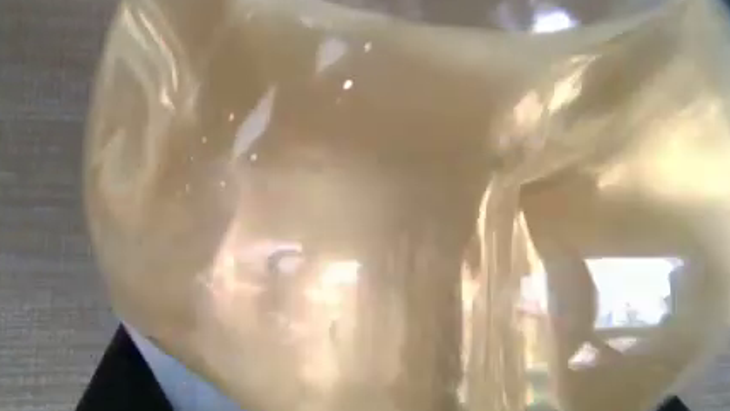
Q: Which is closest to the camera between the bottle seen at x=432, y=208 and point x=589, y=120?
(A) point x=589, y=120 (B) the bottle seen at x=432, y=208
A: (B)
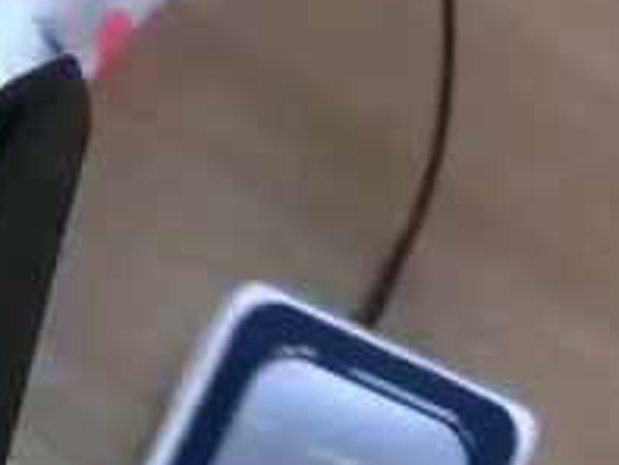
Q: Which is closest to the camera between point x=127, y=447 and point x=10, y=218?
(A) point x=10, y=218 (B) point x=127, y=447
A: (A)
